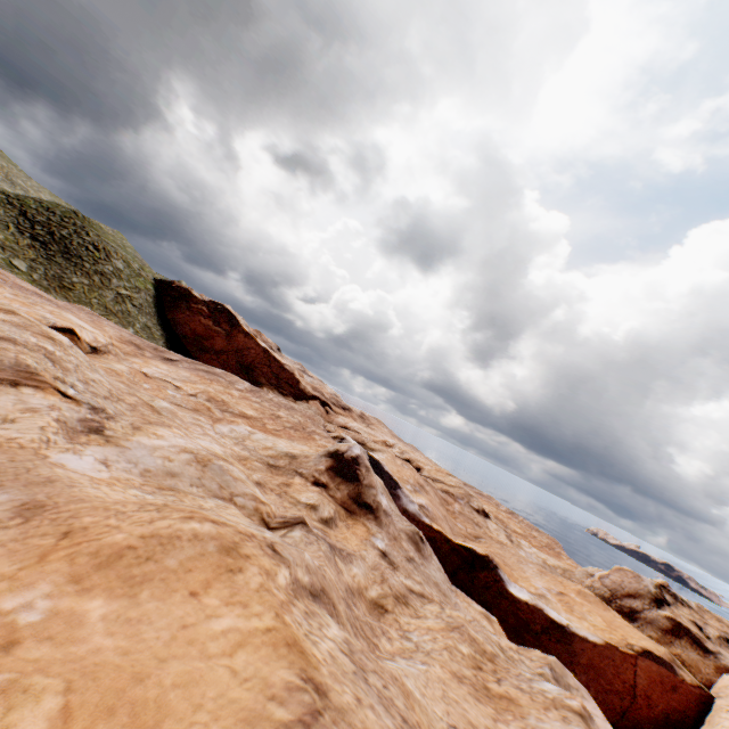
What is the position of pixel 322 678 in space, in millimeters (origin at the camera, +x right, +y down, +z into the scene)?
(-649, 4900, 5691)

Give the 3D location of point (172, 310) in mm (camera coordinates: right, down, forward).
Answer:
(-24222, -6828, 46000)

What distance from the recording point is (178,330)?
148 feet

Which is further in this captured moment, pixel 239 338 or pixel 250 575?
pixel 239 338

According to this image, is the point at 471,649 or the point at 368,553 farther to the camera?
the point at 368,553

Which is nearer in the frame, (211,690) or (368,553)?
(211,690)

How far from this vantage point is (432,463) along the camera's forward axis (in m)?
62.1

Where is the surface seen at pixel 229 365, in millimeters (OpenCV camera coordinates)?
(-16525, 70, 44625)

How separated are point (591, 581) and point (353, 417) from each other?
36.1 m

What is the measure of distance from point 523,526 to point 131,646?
6271 cm

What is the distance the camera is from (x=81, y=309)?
3019 centimetres

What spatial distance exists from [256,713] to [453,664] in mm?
9135

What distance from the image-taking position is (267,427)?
86.7ft

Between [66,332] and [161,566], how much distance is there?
69.3ft

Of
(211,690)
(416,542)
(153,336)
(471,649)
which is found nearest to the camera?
(211,690)

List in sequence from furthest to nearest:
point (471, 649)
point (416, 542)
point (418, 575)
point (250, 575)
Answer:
point (416, 542)
point (418, 575)
point (471, 649)
point (250, 575)

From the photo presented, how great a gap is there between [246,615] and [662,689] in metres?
30.6

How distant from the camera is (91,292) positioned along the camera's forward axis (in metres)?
35.7

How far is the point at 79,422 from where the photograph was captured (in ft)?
38.4

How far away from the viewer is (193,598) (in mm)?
6297

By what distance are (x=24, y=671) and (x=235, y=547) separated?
3.89 metres

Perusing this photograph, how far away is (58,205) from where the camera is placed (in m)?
42.2

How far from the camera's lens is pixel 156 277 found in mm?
48438
